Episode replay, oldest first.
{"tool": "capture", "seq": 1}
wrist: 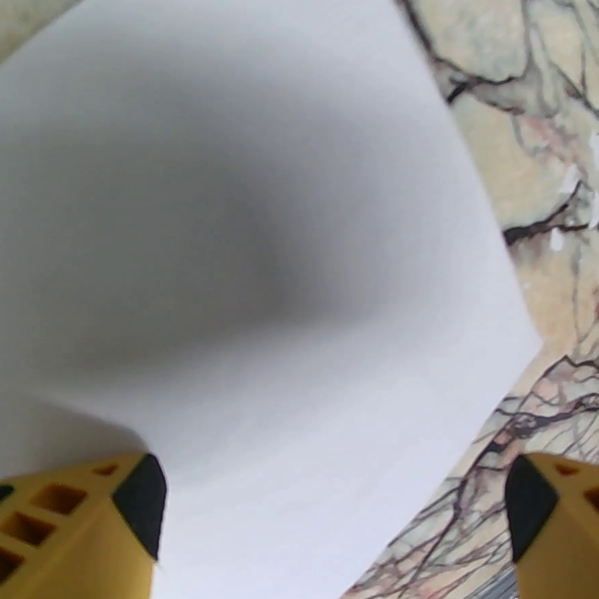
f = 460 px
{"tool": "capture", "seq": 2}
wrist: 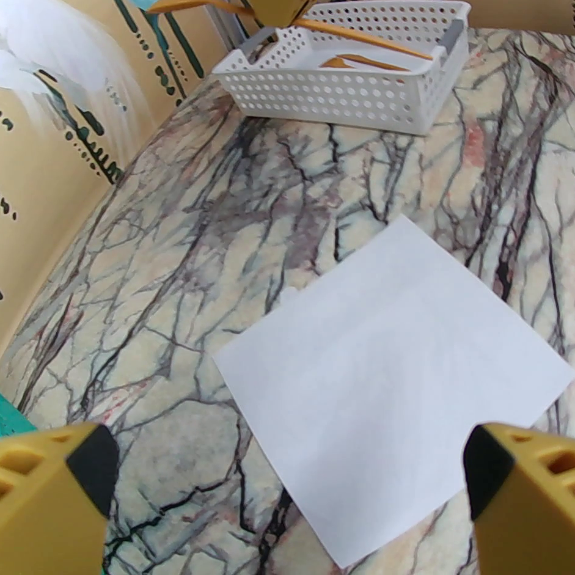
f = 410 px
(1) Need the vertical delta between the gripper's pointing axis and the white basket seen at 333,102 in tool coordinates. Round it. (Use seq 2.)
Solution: 3 centimetres up
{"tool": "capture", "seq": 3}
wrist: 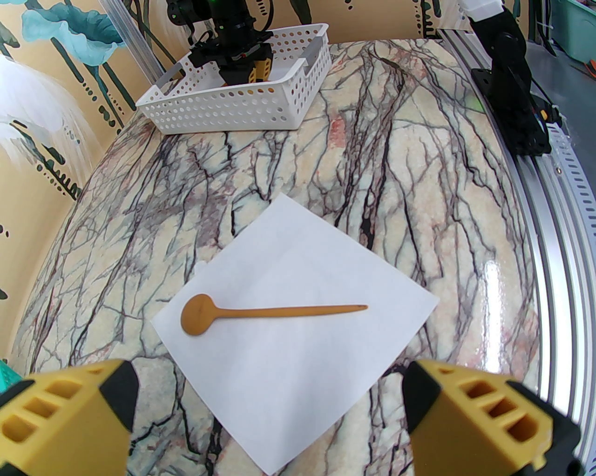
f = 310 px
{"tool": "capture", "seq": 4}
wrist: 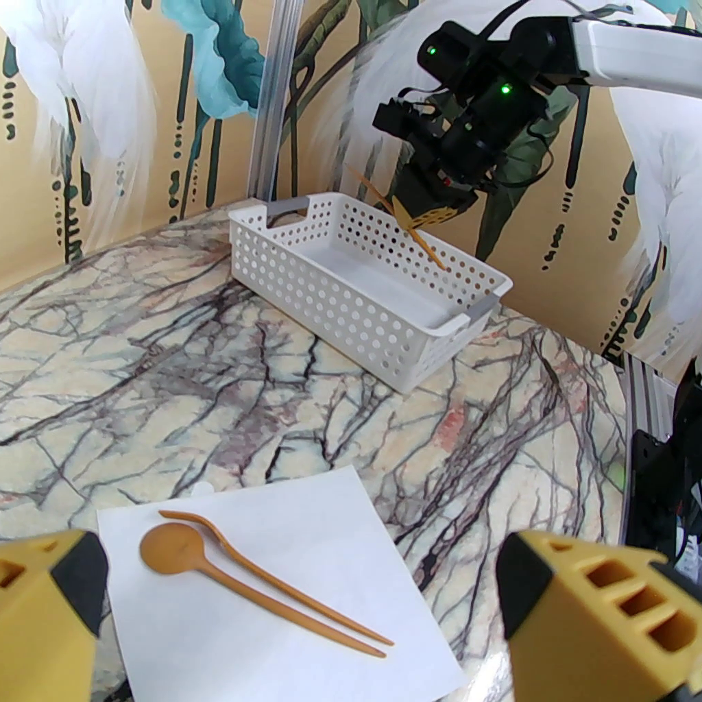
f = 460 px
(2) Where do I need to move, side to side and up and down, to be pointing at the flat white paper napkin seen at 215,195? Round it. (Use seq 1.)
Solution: 2 centimetres left, 5 centimetres up
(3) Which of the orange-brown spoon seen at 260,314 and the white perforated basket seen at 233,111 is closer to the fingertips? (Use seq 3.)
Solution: the orange-brown spoon
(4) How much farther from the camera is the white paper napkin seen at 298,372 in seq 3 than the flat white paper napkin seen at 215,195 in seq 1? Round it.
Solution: 14 centimetres
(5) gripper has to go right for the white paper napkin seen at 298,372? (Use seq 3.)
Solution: yes
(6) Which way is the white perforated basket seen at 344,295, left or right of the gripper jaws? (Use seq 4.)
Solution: right
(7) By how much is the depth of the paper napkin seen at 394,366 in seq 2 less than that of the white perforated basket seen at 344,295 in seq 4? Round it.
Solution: 17 centimetres
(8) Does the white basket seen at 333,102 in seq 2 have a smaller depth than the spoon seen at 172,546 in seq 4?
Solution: no
